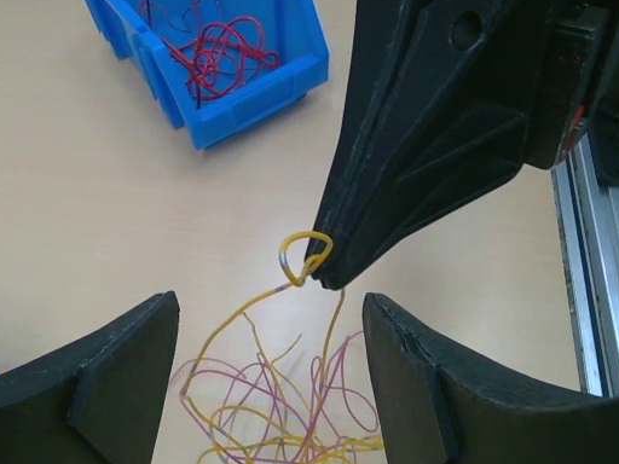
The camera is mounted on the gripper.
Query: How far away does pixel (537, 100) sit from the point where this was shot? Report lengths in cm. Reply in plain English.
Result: Looking through the camera, pixel (537, 100) is about 14.8 cm away.
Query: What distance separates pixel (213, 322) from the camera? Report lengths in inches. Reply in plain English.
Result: Pixel (213, 322) lies at roughly 14.6 in from the camera.
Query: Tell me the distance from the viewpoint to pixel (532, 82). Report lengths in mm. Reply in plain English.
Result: Measured from the camera, pixel (532, 82) is 140 mm away.
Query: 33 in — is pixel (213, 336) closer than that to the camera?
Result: yes
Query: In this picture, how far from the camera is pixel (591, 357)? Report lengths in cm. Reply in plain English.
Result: Along the camera's viewing axis, pixel (591, 357) is 35.8 cm out.
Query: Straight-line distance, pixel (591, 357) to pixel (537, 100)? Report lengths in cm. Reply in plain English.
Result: distance from pixel (591, 357) to pixel (537, 100) is roughly 28.6 cm
